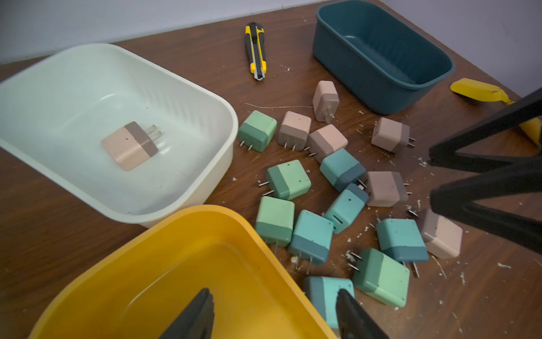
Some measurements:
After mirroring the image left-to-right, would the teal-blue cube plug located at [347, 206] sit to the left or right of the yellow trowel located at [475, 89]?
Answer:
right
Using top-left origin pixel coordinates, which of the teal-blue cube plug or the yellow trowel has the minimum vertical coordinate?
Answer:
the yellow trowel
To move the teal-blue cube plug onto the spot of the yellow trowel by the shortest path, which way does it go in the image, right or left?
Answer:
right
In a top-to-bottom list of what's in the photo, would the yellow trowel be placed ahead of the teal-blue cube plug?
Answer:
yes
